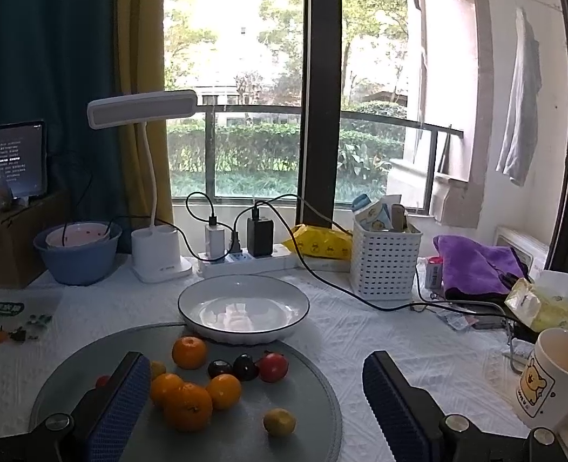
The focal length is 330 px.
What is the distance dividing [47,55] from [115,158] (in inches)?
11.98

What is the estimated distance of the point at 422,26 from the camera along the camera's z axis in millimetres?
2103

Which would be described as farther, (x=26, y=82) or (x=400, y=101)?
(x=400, y=101)

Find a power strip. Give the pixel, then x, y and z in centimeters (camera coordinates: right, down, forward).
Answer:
(245, 258), at (-7.0, 4.9, 60.5)

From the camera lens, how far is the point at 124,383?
84 millimetres

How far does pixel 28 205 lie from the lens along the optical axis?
498mm

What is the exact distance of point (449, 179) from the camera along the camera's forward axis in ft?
6.794

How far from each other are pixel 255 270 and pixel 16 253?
17.09 inches

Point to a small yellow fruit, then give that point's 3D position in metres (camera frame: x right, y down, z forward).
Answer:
[279, 421], at (-0.001, 0.161, 0.250)

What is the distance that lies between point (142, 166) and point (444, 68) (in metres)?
2.403

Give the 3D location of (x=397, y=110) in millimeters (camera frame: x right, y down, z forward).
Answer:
(851, -910, 2280)

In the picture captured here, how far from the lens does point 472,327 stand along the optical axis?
1.407 feet

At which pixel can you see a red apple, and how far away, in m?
(274, 367), 0.319 m

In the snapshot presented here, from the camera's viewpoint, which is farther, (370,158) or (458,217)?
(370,158)

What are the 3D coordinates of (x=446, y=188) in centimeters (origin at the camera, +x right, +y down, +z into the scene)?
(111.4, -31.1, 207.4)

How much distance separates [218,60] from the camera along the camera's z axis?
1.286 metres

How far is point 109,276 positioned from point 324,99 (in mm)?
531

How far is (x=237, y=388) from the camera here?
285mm

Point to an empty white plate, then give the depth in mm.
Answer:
(244,309), 463 mm

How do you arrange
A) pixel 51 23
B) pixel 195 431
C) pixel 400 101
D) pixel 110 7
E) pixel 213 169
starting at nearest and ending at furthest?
1. pixel 195 431
2. pixel 110 7
3. pixel 51 23
4. pixel 213 169
5. pixel 400 101

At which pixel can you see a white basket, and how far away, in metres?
(386, 263), 0.498 metres

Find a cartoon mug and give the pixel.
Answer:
(556, 387)

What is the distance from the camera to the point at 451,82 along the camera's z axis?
6.716 feet
